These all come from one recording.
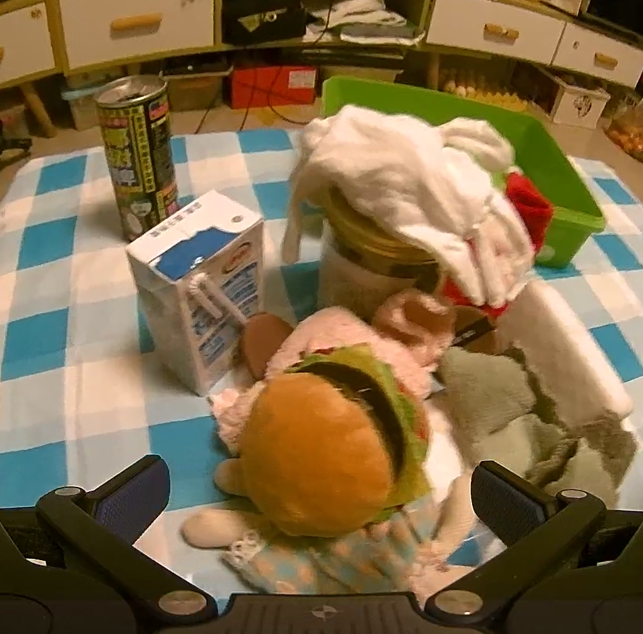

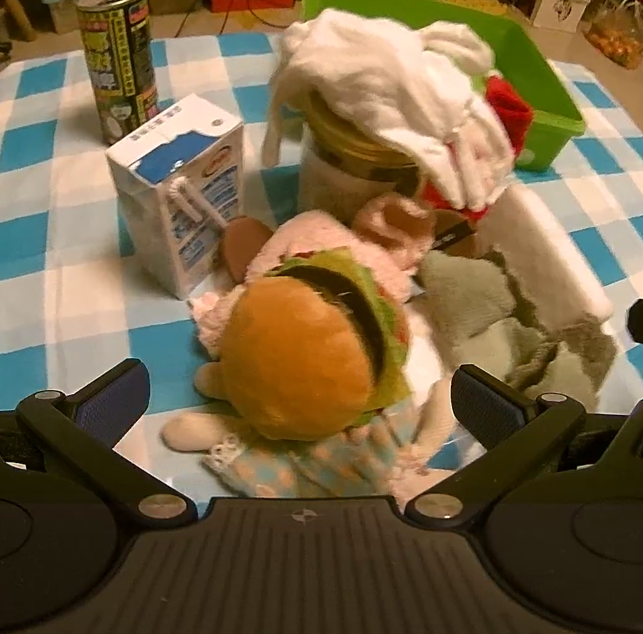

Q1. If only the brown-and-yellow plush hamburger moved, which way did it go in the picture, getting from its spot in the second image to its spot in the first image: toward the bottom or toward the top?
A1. toward the bottom

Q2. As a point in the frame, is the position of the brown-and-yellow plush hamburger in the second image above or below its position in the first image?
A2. above

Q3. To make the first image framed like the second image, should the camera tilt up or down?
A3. down

